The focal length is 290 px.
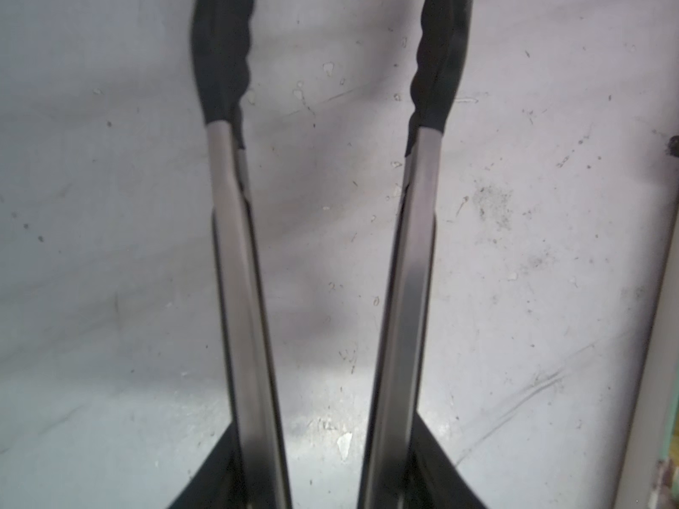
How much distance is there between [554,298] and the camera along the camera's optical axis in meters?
0.146

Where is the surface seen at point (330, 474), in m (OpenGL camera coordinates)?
(-0.004, -0.090, -0.127)

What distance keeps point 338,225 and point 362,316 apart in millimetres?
38

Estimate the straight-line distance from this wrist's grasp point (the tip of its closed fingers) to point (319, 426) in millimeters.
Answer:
37

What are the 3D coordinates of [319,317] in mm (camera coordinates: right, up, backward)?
(-9, -25, -122)

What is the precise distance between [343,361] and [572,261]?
0.401 ft

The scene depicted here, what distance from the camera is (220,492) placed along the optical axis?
0.060m

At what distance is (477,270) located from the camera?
0.136 metres

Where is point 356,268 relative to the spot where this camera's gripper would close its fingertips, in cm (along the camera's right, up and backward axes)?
(1.1, 4.4, -3.0)

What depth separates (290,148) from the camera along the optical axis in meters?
0.116

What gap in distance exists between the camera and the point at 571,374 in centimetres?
15.0

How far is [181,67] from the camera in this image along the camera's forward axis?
0.346 ft

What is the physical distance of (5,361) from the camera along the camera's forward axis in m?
0.100

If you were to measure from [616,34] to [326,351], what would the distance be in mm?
199

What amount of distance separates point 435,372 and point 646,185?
0.142m

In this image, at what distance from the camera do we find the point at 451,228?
13.2 cm

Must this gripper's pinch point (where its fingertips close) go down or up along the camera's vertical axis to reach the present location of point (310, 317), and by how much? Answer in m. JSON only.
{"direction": "up", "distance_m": 0.025}

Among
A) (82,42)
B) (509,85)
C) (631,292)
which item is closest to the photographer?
(82,42)

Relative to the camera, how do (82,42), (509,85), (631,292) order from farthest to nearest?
(631,292), (509,85), (82,42)

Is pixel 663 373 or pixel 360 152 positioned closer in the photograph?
pixel 360 152

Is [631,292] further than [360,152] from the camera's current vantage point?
Yes

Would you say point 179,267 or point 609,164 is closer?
point 179,267

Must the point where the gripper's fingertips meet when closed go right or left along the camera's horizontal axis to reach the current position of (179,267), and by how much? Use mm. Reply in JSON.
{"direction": "left", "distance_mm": 58}

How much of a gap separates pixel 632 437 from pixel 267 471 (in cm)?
19.6

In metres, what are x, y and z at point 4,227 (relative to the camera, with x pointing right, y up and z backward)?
(-0.119, 0.009, -0.097)

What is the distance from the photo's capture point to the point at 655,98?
0.151 metres

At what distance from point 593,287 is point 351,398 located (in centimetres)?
13.3
